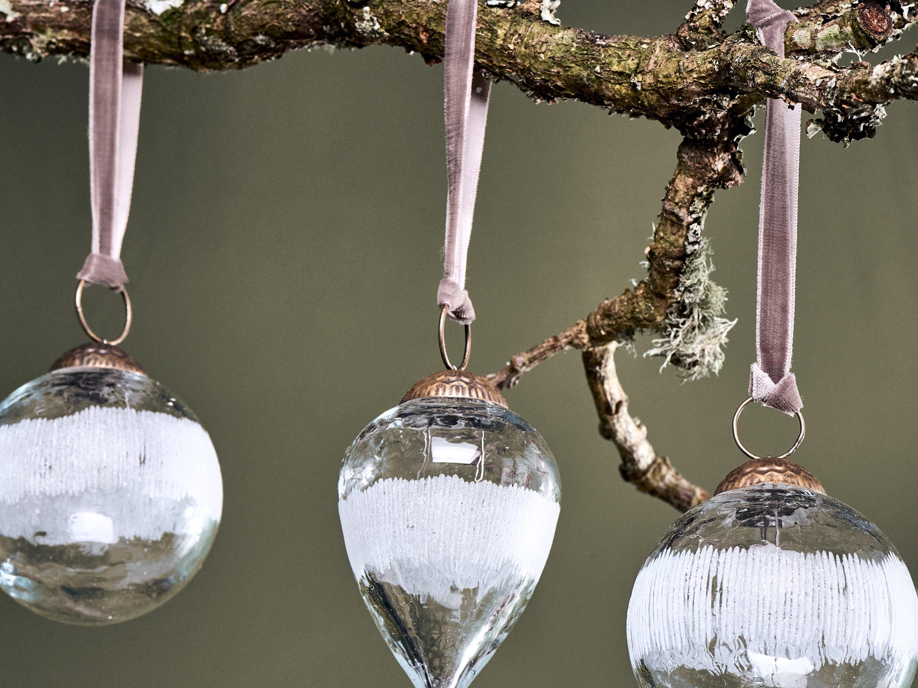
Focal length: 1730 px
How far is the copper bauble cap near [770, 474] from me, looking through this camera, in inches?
Approximately 17.2 in.
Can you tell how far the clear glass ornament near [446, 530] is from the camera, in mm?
The camera is 420 mm from the clear glass ornament near [446, 530].
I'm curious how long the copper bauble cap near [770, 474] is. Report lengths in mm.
It's 26 mm long.
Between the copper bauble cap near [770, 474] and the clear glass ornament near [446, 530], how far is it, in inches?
~3.3 in
